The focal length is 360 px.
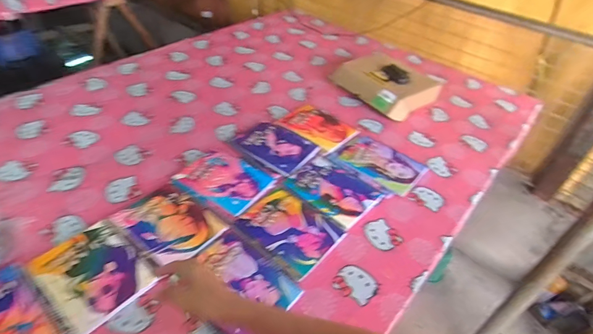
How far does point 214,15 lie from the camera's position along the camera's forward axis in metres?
2.358

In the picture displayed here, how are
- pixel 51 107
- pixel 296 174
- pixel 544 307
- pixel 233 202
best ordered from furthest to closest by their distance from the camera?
pixel 544 307
pixel 51 107
pixel 296 174
pixel 233 202

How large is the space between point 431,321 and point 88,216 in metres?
1.511

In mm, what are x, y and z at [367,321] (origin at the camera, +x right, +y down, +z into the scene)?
(129, 280, 655)

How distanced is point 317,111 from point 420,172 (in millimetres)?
386

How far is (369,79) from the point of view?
1.221m

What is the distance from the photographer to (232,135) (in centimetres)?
104.0

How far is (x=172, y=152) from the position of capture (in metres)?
0.956

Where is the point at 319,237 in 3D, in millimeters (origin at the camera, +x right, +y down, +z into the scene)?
(50, 151, 775)

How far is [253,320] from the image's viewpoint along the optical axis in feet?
1.495

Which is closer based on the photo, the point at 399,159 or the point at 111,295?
the point at 111,295

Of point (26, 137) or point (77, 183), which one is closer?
point (77, 183)

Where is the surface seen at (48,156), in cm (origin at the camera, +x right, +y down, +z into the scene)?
(-64.1, -2.8, 93.2)

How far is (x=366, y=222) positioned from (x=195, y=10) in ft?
6.950

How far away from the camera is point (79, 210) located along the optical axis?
2.606 feet

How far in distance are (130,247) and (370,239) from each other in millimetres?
498

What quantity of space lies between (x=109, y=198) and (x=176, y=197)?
0.513 feet

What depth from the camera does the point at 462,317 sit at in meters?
1.726

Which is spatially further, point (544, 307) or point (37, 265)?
point (544, 307)

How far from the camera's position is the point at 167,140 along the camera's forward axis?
1.001 m

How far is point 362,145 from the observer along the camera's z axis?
1.030 m

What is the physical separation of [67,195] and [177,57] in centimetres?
75.8

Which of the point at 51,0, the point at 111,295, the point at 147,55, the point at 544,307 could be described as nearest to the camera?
the point at 111,295
